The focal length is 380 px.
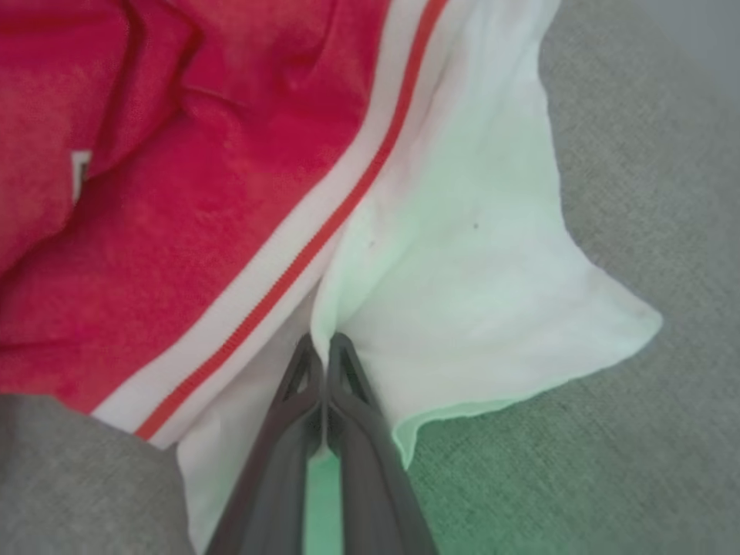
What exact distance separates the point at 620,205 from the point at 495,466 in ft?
0.323

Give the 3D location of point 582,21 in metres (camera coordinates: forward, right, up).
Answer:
(0.164, 0.087, 0.105)

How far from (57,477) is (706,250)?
0.217 metres

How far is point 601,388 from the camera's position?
0.400 ft

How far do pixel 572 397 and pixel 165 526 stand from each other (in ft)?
0.380

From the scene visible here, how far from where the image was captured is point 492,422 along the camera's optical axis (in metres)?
0.110

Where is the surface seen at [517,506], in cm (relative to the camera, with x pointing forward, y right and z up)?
(10.7, 4.0, -6.2)

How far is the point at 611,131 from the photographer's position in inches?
5.89

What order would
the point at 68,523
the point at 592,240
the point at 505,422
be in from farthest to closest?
the point at 592,240, the point at 505,422, the point at 68,523

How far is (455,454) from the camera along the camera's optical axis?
10.5 centimetres

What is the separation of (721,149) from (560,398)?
13.6cm

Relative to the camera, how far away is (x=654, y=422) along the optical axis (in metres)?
0.125

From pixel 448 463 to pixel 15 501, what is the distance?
0.109 meters

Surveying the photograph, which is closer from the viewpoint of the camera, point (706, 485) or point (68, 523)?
point (68, 523)

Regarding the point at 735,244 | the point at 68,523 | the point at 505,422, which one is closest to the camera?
the point at 68,523

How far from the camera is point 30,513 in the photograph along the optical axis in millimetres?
79

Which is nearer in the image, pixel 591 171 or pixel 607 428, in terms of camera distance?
pixel 607 428

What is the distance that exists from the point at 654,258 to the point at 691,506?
0.078 m

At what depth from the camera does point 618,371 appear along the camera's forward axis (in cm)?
12.5

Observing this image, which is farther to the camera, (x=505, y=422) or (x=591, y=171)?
(x=591, y=171)

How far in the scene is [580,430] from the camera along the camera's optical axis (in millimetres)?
117

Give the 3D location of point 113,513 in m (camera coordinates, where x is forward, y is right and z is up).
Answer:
(0.083, -0.062, -0.058)

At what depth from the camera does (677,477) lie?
124 millimetres
